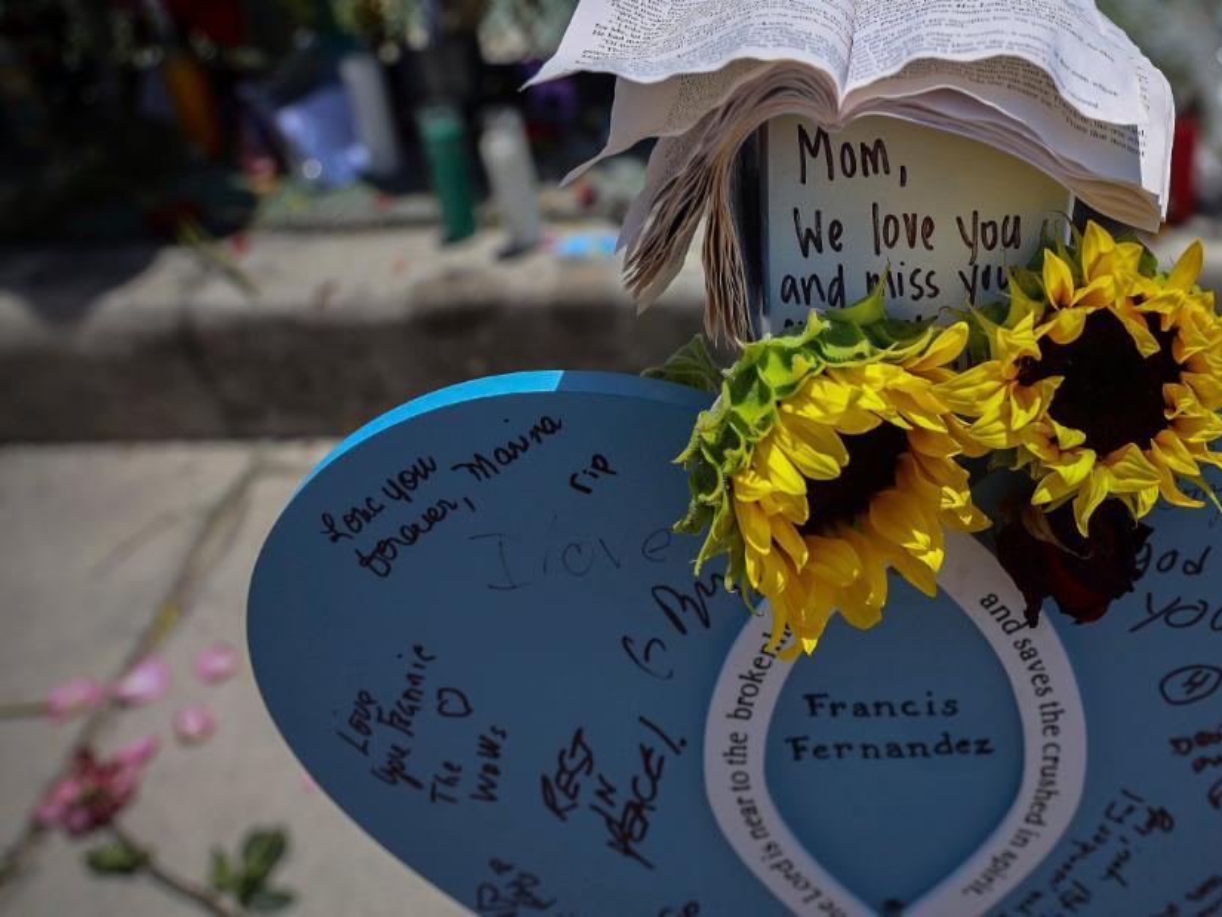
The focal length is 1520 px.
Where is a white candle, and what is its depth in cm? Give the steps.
Position in the image: (511, 177)
Opposite edges: (498, 110), (528, 246)
Size in pixels = √((528 − 498)² + (246 − 110)²) = 139 px
Actual size ≈ 16.7 cm
Depth = focal length × actual size ÷ size in pixels = 1520 × 16.7 ÷ 139 = 182.6 cm
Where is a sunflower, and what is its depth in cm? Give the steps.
Position in the image: (831, 465)
Opposite edges: (772, 642), (880, 291)
Size in pixels = √((880 − 772)² + (642 − 291)²) = 367 px
Actual size ≈ 15.4 cm
Depth = focal length × actual size ÷ size in pixels = 1520 × 15.4 ÷ 367 = 63.8 cm
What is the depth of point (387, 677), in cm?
77.5
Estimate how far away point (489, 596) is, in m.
0.748
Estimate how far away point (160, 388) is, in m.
1.833
